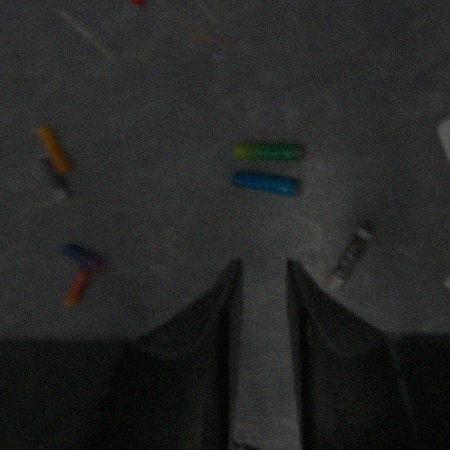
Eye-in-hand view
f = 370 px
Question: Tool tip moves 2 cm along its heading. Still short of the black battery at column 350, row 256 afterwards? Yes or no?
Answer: yes

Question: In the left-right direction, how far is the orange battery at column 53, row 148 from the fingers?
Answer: 17.6 cm to the left

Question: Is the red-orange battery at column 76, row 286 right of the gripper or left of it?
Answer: left

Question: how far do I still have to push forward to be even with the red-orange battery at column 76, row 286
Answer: 8.3 cm

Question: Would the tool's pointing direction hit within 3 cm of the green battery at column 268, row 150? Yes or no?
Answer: yes

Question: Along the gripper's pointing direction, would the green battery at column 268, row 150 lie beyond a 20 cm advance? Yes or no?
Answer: no

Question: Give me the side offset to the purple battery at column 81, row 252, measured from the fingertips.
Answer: 15.8 cm to the left

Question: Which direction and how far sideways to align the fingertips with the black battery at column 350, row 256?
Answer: 5.2 cm to the right

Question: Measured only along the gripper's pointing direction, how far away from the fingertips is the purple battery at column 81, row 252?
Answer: 10.2 cm

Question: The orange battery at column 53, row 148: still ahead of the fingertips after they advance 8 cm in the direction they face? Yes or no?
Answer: yes

